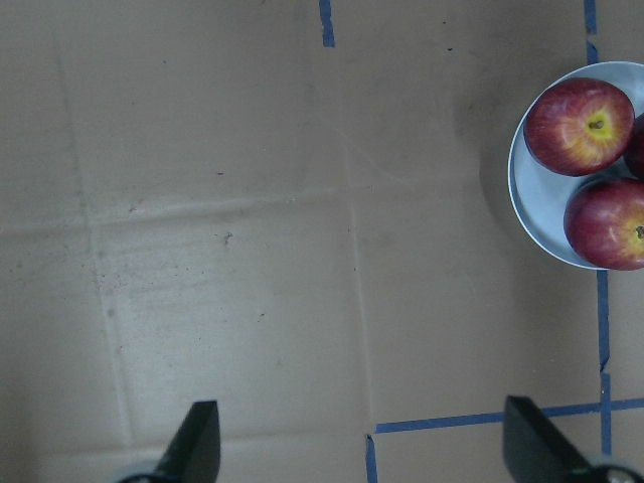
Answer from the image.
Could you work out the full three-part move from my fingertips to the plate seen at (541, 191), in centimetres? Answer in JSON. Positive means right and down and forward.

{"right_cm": 18.7, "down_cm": -7.7, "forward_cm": 28.4}

